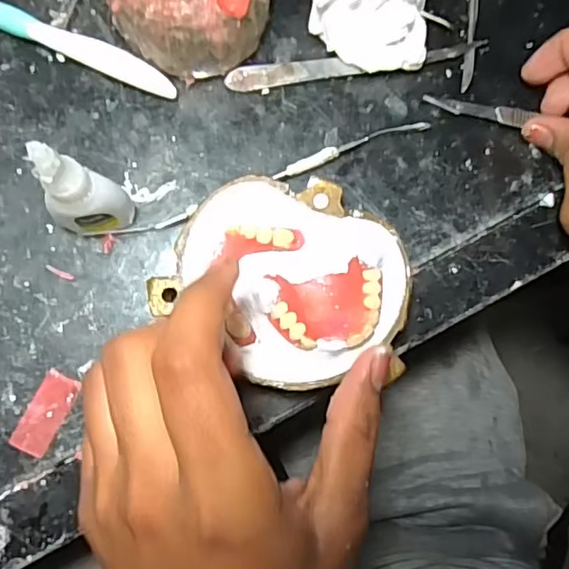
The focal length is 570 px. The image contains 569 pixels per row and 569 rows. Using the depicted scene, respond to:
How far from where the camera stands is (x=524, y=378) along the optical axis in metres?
1.04

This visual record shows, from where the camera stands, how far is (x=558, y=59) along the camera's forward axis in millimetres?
278

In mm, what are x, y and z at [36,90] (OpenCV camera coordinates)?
(-123, -96, 298)

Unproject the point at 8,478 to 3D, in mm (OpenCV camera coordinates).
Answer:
(-131, 93, 273)

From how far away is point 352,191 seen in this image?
0.987 ft

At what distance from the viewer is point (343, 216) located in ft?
0.89

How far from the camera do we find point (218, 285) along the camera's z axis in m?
0.19

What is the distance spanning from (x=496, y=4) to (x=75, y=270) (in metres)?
0.27

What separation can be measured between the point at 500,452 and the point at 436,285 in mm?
245

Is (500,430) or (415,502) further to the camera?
(500,430)

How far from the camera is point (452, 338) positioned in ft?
1.62

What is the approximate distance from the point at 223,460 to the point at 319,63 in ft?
0.73

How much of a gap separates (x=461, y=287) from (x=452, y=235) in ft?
0.09

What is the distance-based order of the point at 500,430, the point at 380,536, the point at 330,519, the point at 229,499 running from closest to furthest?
the point at 229,499, the point at 330,519, the point at 380,536, the point at 500,430

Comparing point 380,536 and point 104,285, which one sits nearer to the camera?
point 104,285

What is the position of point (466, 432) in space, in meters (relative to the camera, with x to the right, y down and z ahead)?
(0.154, 0.126, 0.461)

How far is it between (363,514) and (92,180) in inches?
6.81

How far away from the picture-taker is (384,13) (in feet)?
0.96

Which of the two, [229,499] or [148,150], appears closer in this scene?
[229,499]

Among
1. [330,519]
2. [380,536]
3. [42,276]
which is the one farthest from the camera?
[380,536]

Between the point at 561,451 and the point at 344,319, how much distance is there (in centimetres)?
94.9

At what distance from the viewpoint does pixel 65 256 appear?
287 millimetres

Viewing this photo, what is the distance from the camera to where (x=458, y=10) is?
0.31 meters
